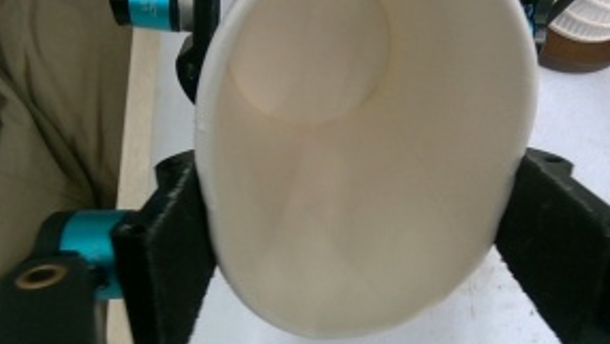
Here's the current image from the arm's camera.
Query: What is the depth value of point [260, 199], in centimetres? Roughly is fine.
Result: 12
Query: What is the depth value of point [367, 208], in centimetres? Roughly is fine.
Result: 13
Query: What is the depth value of point [433, 208], in centimetres? Roughly is fine.
Result: 12
Query: What is the depth value of point [429, 319], in centimetres? Roughly is fine.
Result: 23
Query: What is the depth value of point [519, 157], in centimetres? Roughly is fine.
Result: 10
Query: What is the depth value of point [294, 251], in centimetres? Roughly is fine.
Result: 11
Query: How far does point [219, 95] lie from the point of view of this shot, in centimetres? Roughly is fine.
Result: 8
Query: Quick check: how far is point [219, 95] from point [294, 251], in centimetres? Roughly is fine.
Result: 5
